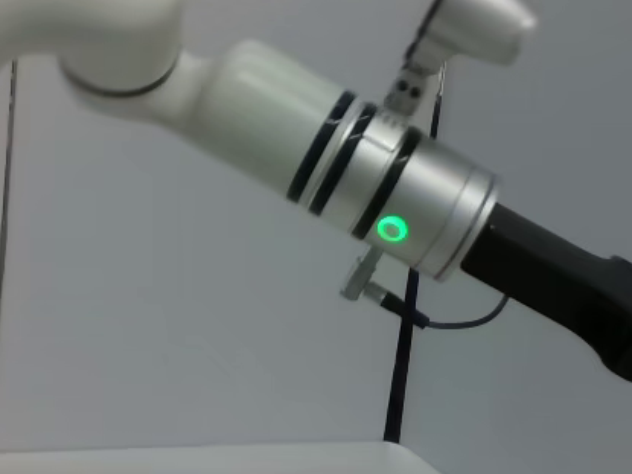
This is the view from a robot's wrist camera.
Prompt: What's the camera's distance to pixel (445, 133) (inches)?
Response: About 36.6 inches.

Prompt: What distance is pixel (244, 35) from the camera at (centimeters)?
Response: 85.2 centimeters or so.

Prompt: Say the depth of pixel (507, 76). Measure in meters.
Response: It's roughly 0.838 meters from the lens.

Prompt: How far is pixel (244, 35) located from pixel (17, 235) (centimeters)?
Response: 27.1 centimeters or so.

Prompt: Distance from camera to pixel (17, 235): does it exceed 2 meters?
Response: No.

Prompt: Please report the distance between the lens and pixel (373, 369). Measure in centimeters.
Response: Roughly 97.1 centimeters.

